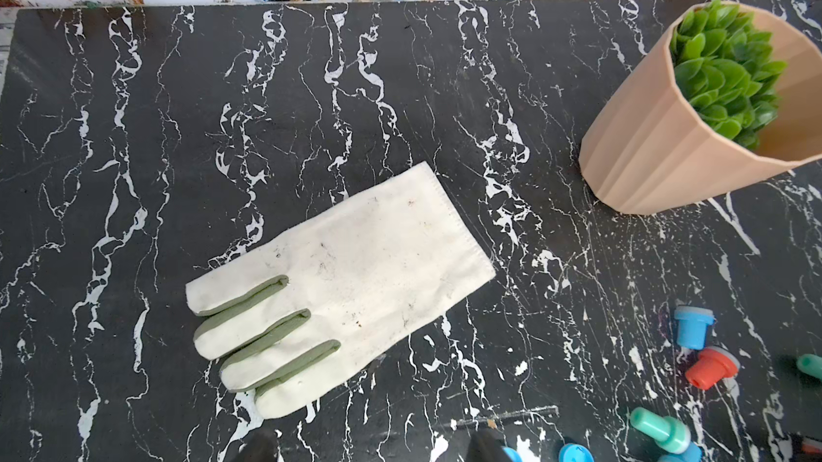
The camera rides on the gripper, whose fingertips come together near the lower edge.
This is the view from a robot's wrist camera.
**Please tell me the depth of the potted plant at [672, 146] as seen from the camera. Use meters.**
around 0.247 metres

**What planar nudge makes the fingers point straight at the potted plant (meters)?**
right by 0.226 metres, up by 0.051 metres

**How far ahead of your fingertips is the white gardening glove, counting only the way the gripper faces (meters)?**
around 0.197 metres

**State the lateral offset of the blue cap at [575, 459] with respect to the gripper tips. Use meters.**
right by 0.169 metres

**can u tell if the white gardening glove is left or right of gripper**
left

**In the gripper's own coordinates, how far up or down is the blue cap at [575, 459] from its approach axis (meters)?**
down by 0.173 metres

